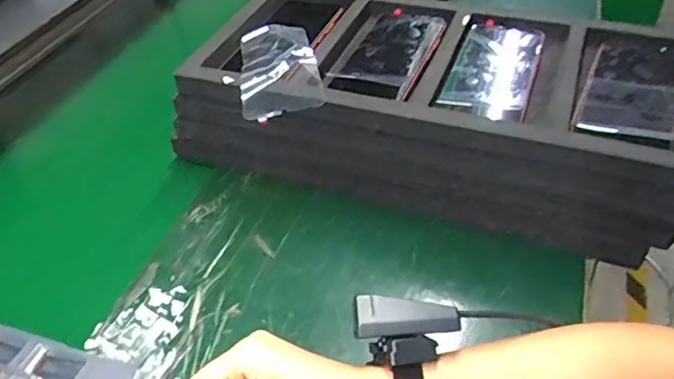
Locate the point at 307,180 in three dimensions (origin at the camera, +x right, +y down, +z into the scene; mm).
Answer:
(-32, -10, 611)

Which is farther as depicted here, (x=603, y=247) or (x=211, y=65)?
(x=211, y=65)

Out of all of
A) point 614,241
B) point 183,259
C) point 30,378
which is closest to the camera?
point 30,378

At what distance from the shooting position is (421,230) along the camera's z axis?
0.593 meters

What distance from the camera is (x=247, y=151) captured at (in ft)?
2.005

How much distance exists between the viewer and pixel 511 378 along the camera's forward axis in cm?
37.7

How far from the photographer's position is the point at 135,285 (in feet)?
1.754

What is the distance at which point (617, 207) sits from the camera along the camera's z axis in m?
0.480

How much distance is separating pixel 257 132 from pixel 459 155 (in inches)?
8.23

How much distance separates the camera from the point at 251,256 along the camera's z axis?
547 millimetres

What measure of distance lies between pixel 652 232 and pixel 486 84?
0.192m

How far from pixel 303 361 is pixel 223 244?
0.231 m

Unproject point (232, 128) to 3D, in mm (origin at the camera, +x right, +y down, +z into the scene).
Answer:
(-108, -63, 594)

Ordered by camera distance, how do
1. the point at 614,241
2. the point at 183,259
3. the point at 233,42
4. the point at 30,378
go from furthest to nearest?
the point at 233,42 → the point at 183,259 → the point at 614,241 → the point at 30,378

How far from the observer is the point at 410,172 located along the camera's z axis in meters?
0.544

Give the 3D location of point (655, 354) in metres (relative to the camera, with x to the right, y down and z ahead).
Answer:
(0.216, 0.112, 0.389)

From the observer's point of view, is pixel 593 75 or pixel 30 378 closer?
pixel 30 378

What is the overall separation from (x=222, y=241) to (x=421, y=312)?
0.264m

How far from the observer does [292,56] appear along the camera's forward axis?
0.565m

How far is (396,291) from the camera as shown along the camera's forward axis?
1.743ft

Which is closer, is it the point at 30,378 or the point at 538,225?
the point at 30,378

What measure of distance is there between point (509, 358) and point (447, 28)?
0.371 metres

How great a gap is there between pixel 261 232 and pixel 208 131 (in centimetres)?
12.5
